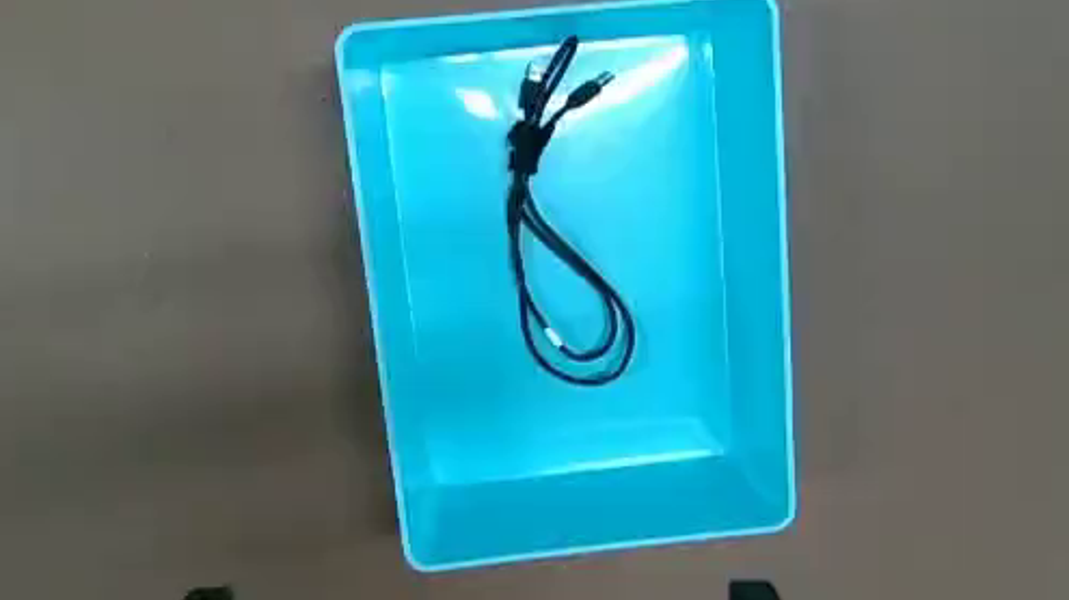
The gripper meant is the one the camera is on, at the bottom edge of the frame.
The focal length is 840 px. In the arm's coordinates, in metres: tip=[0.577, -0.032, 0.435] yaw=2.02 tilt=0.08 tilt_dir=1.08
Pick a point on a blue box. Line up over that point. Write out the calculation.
Blue box: at (521, 465)
Going straight down, the gripper lands at: (496, 266)
Gap right in the image ~ 0.015 m
Gap up in the image ~ -0.143 m
Image right, in the arm's axes = (cos(yaw), sin(yaw)) = (cos(2.02), sin(2.02)) = (-0.434, 0.901)
Image up, in the arm's axes = (-sin(yaw), cos(yaw)) = (-0.901, -0.434)
Move = gap right * image right + gap up * image up = 0.015 * (-0.434, 0.901) + (-0.143) * (-0.901, -0.434) = (0.122, 0.076) m
Goal = tip + move = (0.577, -0.032) + (0.122, 0.076) = (0.699, 0.044) m
Length of the move = sqrt(0.122**2 + 0.076**2) = 0.144 m
Lined up to begin with (within 0.02 m)? 0.144 >= 0.02, so no
